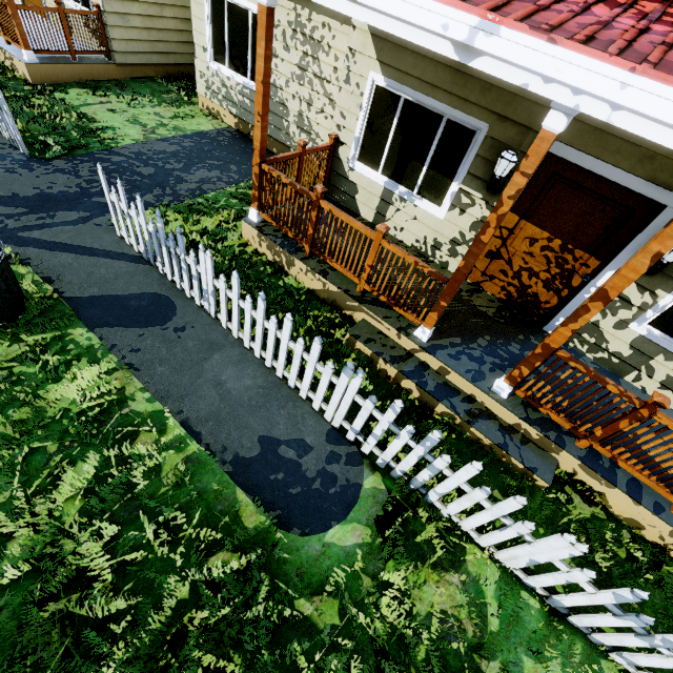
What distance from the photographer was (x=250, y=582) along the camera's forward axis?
9.73 feet

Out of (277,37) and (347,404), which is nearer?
(347,404)

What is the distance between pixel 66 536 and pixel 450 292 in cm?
442

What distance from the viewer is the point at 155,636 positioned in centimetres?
253

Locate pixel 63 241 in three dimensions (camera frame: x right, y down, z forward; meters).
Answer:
(-4.03, -1.41, 4.97)

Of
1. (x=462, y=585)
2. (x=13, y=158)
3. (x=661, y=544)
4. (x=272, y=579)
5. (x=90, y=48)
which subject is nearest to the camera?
(x=272, y=579)

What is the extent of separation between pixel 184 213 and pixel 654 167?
21.4ft

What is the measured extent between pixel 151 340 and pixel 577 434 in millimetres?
5260

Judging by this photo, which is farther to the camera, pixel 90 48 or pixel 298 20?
pixel 90 48

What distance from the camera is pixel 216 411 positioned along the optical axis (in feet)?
12.6

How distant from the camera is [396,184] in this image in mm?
5684

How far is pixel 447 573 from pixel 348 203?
5.86 m

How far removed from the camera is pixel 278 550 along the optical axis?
3156 mm

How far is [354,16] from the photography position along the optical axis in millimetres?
3029

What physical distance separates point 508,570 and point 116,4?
13271mm

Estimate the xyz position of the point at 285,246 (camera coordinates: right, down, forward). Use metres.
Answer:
(-0.80, -1.41, 5.26)

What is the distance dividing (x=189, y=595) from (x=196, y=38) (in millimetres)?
10581

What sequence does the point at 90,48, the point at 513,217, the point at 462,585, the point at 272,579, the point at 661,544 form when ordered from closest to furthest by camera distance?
the point at 272,579 → the point at 462,585 → the point at 661,544 → the point at 513,217 → the point at 90,48

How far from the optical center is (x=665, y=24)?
2697mm

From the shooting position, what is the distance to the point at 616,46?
7.43 ft

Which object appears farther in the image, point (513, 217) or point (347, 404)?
point (513, 217)

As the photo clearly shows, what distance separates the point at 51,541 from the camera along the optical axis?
284cm

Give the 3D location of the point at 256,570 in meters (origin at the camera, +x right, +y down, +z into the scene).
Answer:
(-0.70, 2.04, 2.93)
